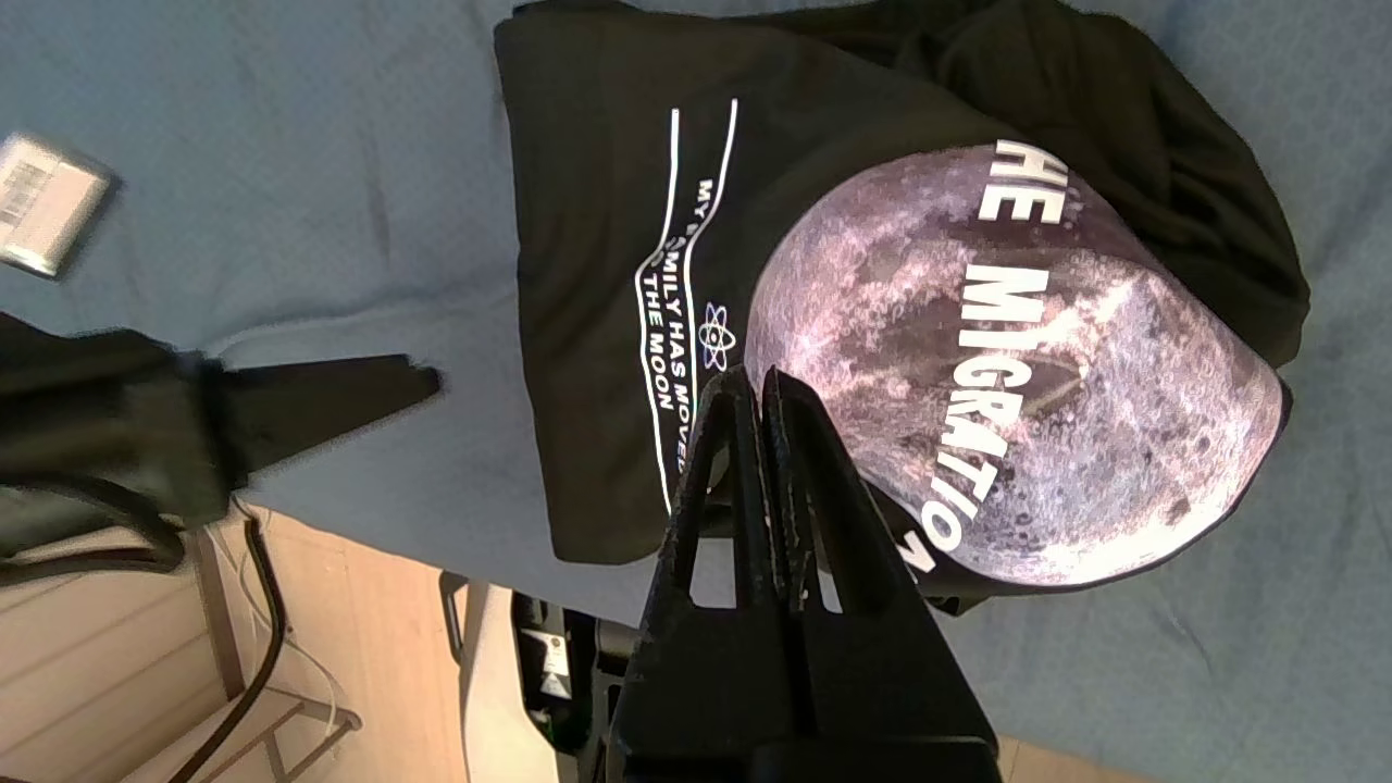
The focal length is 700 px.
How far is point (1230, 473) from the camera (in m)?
0.159
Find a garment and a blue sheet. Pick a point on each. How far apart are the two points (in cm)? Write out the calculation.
Garment: at (920, 202), depth ≈ 18.9 cm
Blue sheet: at (291, 121), depth ≈ 36.5 cm
Gap across the image ≈ 28.8 cm
Depth gap = 36.5 - 18.9 = 17.6 cm
Total distance = √(gap across the image² + depth gap²) = √(28.8² + 17.6²) = 33.8 cm
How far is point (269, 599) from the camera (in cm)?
145.7
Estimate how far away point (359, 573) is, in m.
1.348
